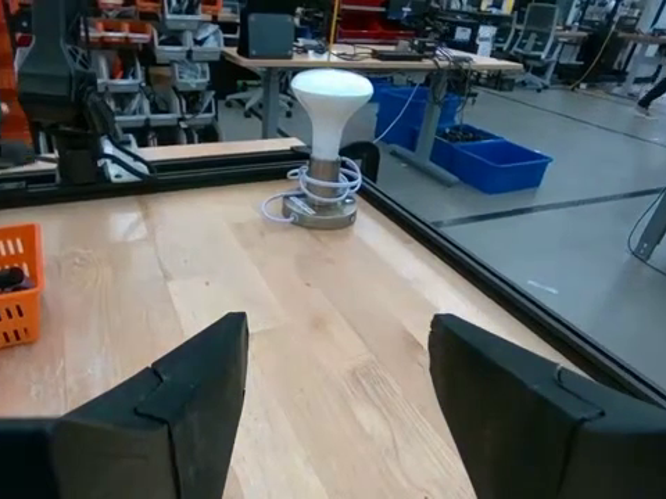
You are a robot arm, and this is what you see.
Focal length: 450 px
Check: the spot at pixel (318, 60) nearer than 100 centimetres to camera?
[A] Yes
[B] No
B
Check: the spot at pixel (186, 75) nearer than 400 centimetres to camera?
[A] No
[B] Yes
B
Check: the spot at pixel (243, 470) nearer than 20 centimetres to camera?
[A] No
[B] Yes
A
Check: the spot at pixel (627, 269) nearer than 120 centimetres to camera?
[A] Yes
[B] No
B
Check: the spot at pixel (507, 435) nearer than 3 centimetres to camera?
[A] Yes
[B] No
B
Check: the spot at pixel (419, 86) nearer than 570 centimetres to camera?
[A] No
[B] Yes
B
